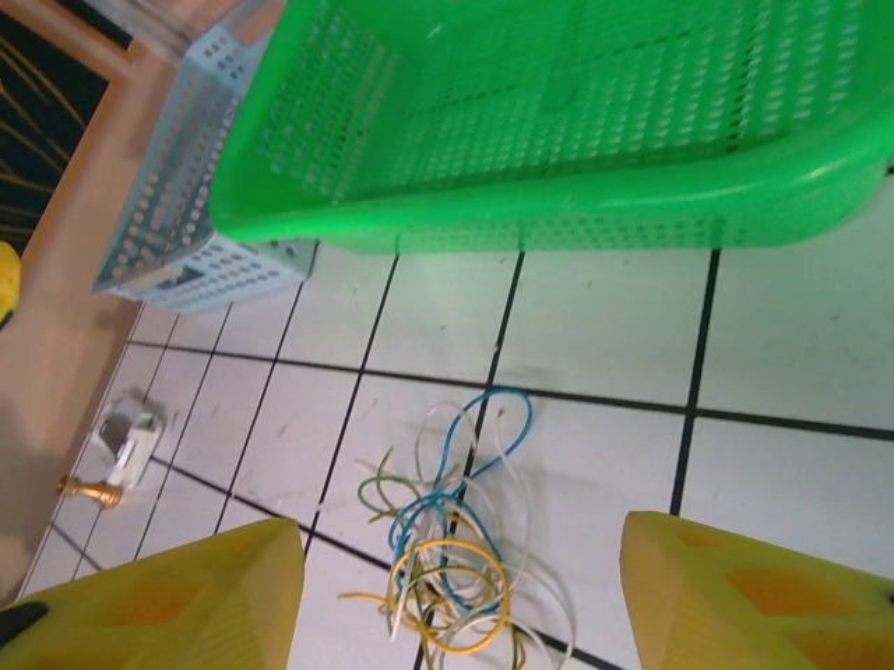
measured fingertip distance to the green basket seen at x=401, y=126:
15 inches
